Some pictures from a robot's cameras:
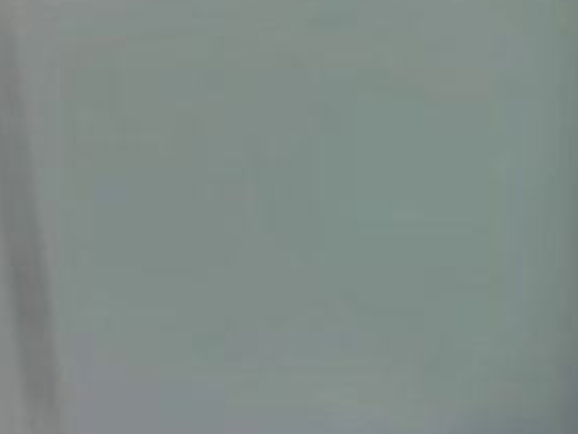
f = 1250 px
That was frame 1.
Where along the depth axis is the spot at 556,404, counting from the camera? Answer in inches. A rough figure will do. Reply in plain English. Estimated at 33 inches.
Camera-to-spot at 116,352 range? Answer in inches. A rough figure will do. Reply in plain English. 28 inches.
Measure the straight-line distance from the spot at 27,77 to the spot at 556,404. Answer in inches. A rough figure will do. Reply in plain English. I get 16 inches.
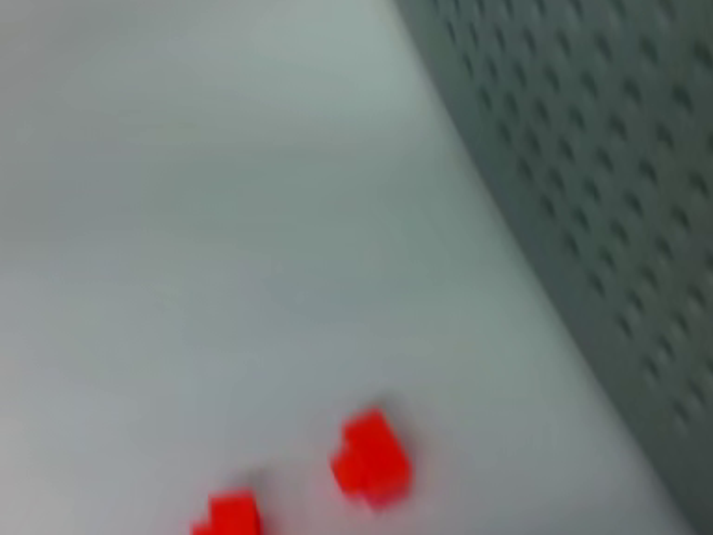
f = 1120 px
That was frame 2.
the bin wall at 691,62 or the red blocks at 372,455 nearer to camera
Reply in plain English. The nearer one is the bin wall.
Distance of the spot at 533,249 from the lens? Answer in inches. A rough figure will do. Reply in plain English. About 10 inches.
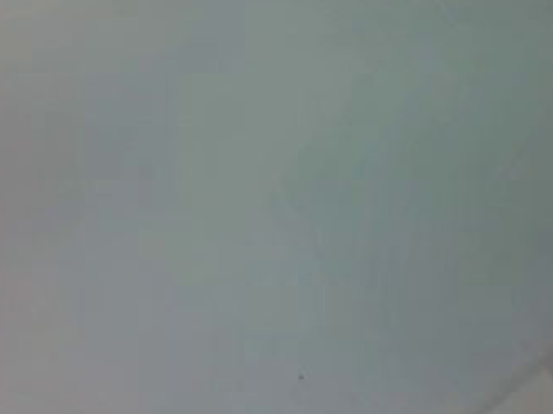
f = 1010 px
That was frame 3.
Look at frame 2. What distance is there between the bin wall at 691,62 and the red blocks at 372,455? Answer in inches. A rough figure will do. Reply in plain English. Roughly 4 inches.
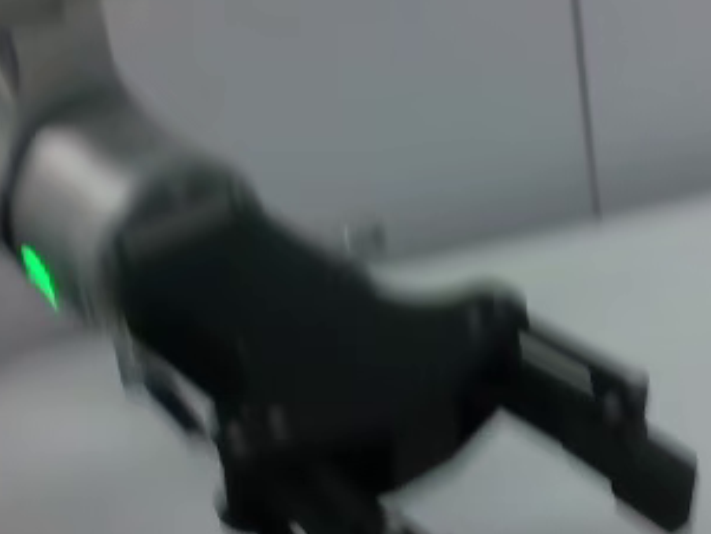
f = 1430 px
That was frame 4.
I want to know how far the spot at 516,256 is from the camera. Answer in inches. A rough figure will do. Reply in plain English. 27 inches or so.
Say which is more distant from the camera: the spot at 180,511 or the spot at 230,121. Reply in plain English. The spot at 230,121 is further away.
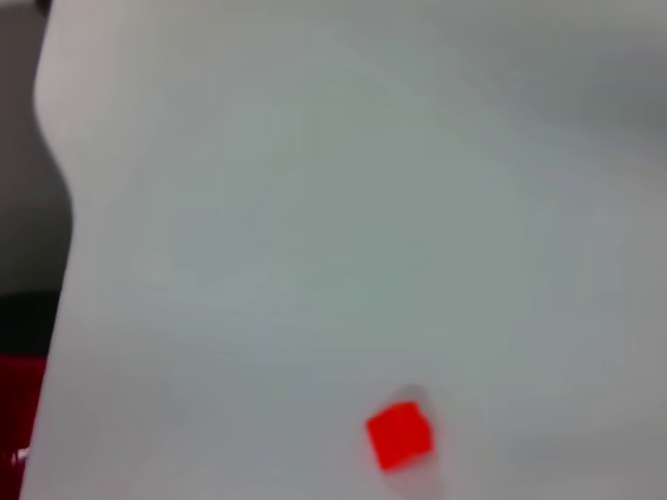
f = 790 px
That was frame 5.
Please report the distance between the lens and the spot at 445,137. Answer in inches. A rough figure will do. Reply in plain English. I'd estimate 11 inches.
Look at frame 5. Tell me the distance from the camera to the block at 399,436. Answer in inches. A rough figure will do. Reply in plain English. The camera is 10 inches from the block at 399,436.
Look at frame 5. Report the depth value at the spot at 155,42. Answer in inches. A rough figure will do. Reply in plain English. Roughly 12 inches.
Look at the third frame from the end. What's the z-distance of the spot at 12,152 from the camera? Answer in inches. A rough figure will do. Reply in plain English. It's roughly 9 inches from the lens.
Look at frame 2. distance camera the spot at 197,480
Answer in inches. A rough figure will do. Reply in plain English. 10 inches from the camera.
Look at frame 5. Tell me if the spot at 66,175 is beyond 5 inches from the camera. yes
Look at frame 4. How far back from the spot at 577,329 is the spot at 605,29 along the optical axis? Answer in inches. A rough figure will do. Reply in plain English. It's 5 inches deeper.
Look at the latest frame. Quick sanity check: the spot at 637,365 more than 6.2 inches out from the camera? yes
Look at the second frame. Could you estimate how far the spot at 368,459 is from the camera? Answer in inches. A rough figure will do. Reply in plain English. That's 10 inches.
